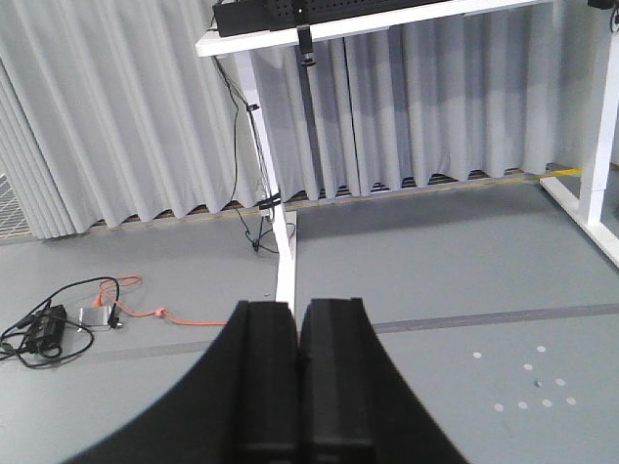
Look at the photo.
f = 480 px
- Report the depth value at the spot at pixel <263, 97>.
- 1.88 m.
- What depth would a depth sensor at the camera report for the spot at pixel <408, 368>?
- 1.27 m.
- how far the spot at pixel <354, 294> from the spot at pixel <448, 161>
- 0.83 m.
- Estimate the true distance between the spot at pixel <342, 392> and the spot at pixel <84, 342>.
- 1.65 m.
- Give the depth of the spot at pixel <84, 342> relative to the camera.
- 1.54 m.
